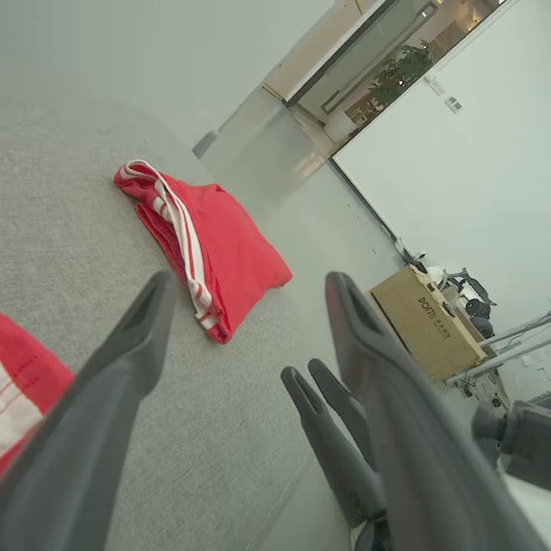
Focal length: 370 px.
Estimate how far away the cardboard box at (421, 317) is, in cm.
177.4
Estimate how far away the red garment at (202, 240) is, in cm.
34.4
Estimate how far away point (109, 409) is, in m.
0.07
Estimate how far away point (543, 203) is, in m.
3.27
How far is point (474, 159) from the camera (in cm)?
353.9
